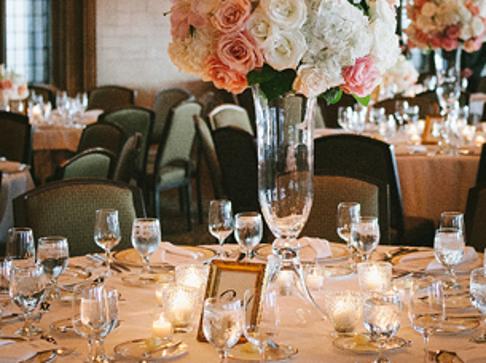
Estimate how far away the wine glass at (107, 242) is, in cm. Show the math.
Endpoints: (107, 208), (107, 277)
Real span: about 18.6 cm
Apparent span = 277 - 208 = 69 px
Focal length: about 1080 px
Distance = focal length * real span / apparent span = 1080 * 18.6 / 69 = 291.1 cm
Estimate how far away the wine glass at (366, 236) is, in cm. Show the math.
Endpoints: (366, 217), (363, 261)
Real span: about 12.1 cm
Apparent span = sqrt((366 - 363)^2 + (261 - 217)^2) = 44 px
Distance = focal length * real span / apparent span = 1080 * 12.1 / 44 = 297.0 cm
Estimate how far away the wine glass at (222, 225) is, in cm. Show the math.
Endpoints: (221, 199), (221, 257)
Real span: about 15.8 cm
Apparent span = 257 - 199 = 58 px
Distance = focal length * real span / apparent span = 1080 * 15.8 / 58 = 294.2 cm
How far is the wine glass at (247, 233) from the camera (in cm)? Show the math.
Endpoints: (248, 212), (248, 260)
Real span: about 13.1 cm
Apparent span = 260 - 212 = 48 px
Distance = focal length * real span / apparent span = 1080 * 13.1 / 48 = 294.8 cm
